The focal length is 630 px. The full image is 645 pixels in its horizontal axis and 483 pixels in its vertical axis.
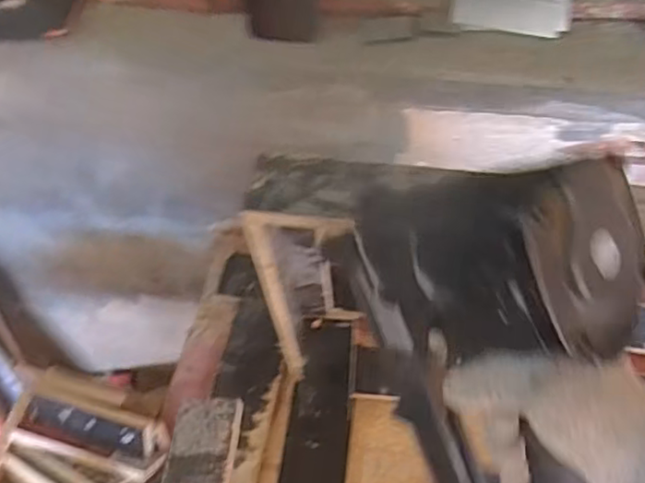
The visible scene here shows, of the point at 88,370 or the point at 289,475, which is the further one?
the point at 88,370

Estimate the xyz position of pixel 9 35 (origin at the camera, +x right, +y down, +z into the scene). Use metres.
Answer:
(-0.350, -0.233, 0.751)

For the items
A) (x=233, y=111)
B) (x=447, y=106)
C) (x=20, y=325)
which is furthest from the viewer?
(x=20, y=325)

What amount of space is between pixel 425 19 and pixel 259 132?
241mm

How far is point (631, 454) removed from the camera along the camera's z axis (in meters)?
0.279

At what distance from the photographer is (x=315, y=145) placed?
771 mm

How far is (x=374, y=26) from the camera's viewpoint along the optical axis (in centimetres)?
70.9

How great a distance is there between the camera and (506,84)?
0.662 m

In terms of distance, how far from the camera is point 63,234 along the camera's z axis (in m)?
1.055

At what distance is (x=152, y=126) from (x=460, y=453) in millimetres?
572

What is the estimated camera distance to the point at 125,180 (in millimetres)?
931

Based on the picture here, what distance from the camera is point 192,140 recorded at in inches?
32.82

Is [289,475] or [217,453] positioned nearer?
[217,453]

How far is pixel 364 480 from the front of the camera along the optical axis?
0.761 m

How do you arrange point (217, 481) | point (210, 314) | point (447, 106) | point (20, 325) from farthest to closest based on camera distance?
point (20, 325)
point (210, 314)
point (447, 106)
point (217, 481)

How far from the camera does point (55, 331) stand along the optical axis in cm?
132.6

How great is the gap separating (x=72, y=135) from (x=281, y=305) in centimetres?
40.5

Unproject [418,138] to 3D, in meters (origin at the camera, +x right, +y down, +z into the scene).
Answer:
(0.113, -0.121, 0.735)

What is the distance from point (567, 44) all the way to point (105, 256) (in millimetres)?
799

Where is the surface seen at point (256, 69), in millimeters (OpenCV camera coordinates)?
(-75, -199, 742)

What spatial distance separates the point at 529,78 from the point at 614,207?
1.395 ft

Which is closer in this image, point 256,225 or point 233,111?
point 256,225

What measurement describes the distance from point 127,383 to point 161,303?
1.351 ft
